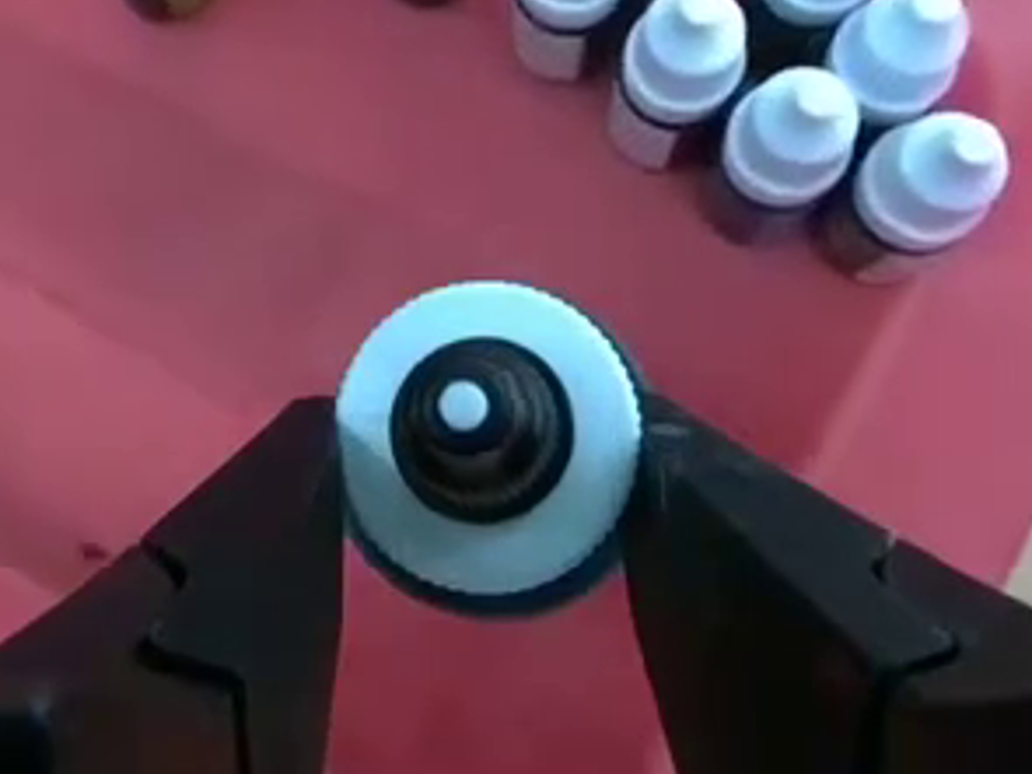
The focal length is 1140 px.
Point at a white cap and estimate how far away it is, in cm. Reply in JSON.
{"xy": [795, 124], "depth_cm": 15.8}
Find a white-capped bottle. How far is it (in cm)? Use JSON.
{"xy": [687, 40], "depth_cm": 16.4}
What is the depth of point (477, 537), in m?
0.10
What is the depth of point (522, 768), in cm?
18.7
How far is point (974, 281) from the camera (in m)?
0.19
